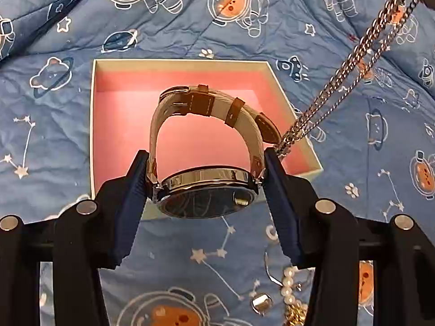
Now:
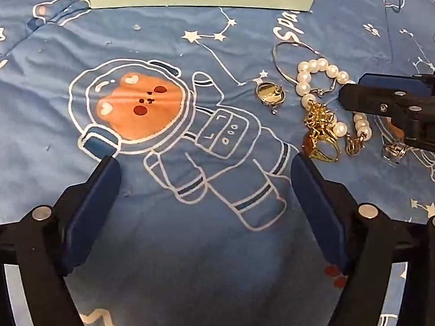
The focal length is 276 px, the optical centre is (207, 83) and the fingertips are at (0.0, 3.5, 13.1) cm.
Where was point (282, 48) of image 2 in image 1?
[272, 250]
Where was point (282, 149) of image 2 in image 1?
out of view
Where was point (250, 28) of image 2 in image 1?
[246, 232]
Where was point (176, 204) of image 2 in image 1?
out of view
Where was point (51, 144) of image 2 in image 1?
out of view
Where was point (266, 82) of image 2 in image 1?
[259, 293]
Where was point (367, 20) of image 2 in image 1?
[350, 176]
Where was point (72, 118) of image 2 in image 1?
out of view
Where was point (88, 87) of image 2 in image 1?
[131, 325]
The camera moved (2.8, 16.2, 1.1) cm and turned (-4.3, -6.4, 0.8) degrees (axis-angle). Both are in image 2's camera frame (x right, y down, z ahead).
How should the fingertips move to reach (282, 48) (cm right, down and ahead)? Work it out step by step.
Same point in image 1: (272, 250)
Lens distortion: too large to triangulate
Estimated depth ≈ 20.4 cm
Right of the camera ≈ 5.7 cm
Down from the camera ≈ -2.7 cm
Offset = (right, down, depth) − fingertips = (5.7, -2.7, 20.4) − (0.0, 3.5, 13.1) = (5.7, -6.2, 7.3) cm
Between the fingers? no
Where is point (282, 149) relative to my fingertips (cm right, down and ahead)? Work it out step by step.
Same point in image 1: out of view, so can't triangulate
Estimated depth ≈ 14.2 cm
Right of the camera ≈ 4.0 cm
Down from the camera ≈ 3.5 cm
Offset = (right, down, depth) − fingertips = (4.0, 3.5, 14.2) − (0.0, 3.5, 13.1) = (4.0, 0.0, 1.1) cm
Between the fingers? maybe
